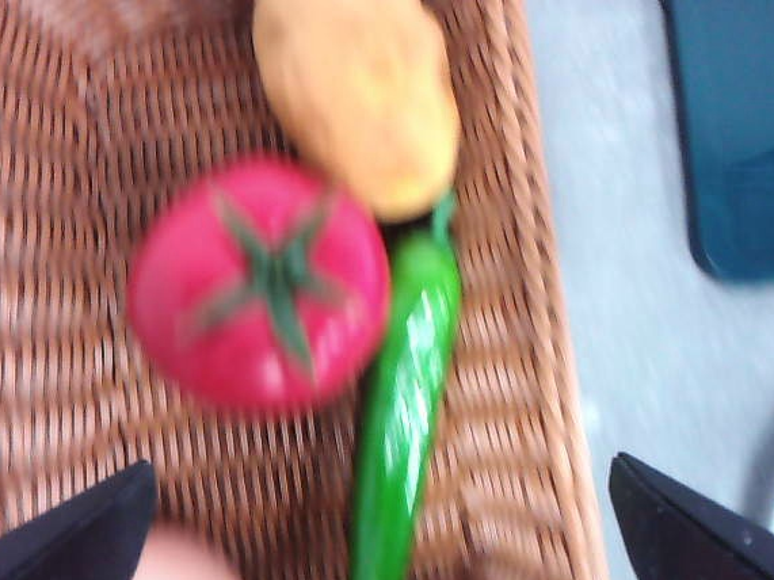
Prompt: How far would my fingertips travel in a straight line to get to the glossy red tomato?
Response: ~3.2 inches

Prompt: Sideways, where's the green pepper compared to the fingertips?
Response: right by 0.2 inches

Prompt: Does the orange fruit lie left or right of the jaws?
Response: left

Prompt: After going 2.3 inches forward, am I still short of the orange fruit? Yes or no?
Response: yes

